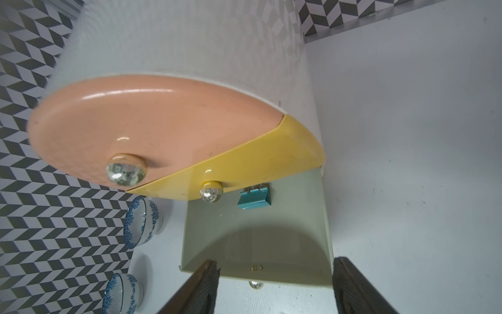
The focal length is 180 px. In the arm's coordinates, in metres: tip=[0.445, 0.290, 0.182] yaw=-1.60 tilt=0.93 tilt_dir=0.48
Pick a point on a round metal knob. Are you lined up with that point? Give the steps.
Round metal knob: at (126, 168)
Where the gripper would land if lowered vertically: (331, 239)
Error right in the image ≈ -0.064 m
Error up in the image ≈ 0.047 m
Image right, in the arm's axes = (cos(yaw), sin(yaw)) = (cos(-1.60), sin(-1.60)) = (-0.029, -1.000)
Image up, in the arm's axes = (-sin(yaw), cos(yaw)) = (1.000, -0.029)
Move = error right · image right + error up · image up = -0.064 · (-0.029, -1.000) + 0.047 · (1.000, -0.029) = (0.049, 0.063) m
New position = tip + move = (0.445, 0.290) + (0.049, 0.063) = (0.494, 0.353) m
Length of the move = √(0.049² + 0.063²) = 0.080 m
Lined up (within 0.02 m)? 0.080 ≥ 0.02, so no
